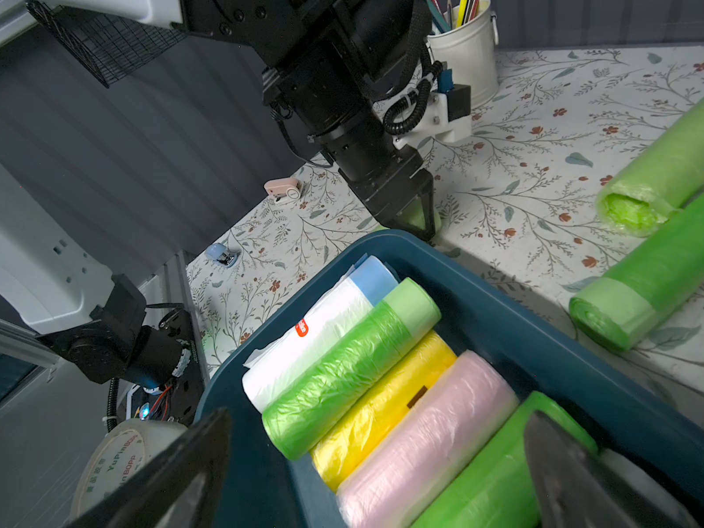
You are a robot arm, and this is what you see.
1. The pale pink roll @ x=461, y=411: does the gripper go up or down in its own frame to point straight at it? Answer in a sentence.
It's down.
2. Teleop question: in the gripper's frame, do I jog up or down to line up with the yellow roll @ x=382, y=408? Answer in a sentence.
It's down.
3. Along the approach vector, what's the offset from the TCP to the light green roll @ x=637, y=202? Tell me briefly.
18.1 cm along the approach axis.
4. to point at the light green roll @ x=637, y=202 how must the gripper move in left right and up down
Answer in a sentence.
I'd say 21.5 cm right and 1.7 cm up.
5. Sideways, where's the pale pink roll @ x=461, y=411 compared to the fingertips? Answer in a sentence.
It's 5.1 cm right.
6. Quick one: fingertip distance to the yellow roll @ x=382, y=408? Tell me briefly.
13.5 cm in a straight line.
